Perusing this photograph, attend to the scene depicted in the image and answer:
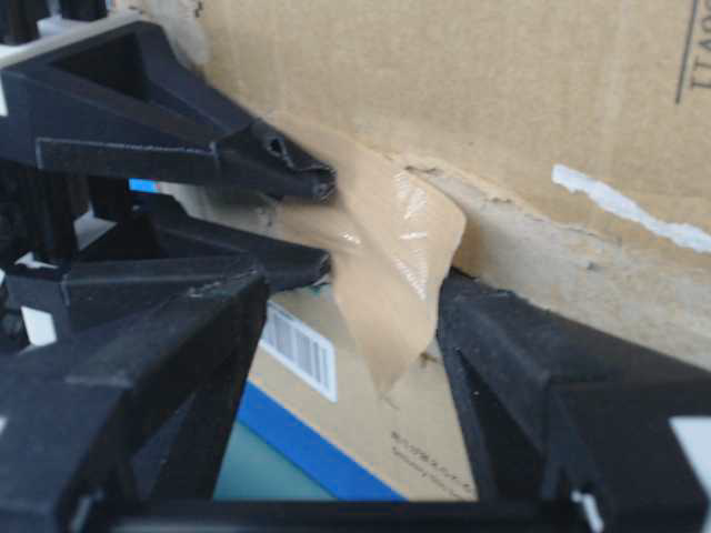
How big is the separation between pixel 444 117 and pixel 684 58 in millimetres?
43

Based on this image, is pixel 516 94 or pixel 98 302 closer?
pixel 516 94

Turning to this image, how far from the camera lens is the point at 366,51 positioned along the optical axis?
0.438 feet

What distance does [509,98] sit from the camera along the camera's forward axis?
0.371 ft

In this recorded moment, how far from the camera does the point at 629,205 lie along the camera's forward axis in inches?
4.11

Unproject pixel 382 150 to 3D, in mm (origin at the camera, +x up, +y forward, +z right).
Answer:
(22, 141, 8)

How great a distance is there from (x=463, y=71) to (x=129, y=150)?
0.069 m

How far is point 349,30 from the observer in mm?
135

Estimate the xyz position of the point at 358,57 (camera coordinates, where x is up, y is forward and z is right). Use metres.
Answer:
(0.039, 0.136, 0.003)

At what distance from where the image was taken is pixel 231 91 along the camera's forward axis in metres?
0.173

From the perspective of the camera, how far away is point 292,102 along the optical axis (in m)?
0.157

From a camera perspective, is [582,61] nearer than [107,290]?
Yes

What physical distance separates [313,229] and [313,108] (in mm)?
28

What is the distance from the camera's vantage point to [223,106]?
0.159 m

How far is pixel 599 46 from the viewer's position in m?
0.098

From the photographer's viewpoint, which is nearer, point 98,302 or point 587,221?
point 587,221

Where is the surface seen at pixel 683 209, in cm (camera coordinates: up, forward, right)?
(0.7, 9.8, 4.8)

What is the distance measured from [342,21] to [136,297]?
0.241ft

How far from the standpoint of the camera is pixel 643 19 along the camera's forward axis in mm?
92

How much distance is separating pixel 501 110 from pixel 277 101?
6.3cm

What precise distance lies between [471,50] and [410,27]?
0.045 feet
